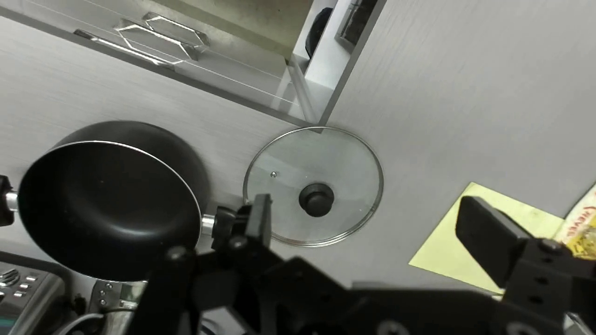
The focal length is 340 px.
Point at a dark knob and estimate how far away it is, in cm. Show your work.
Location: (317, 197)
Opposite edges: (305, 211), (329, 187)
Size in pixels = √((329 − 305)² + (211 − 187)²) = 34 px
True size ≈ 5.9 cm
Distance = focal length × true size / size in pixels = 340 × 5.9 / 34 = 59.0 cm
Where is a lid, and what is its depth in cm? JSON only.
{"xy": [317, 170], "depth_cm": 59.4}
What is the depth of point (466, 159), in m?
0.612
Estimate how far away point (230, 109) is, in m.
0.529
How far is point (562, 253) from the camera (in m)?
0.113
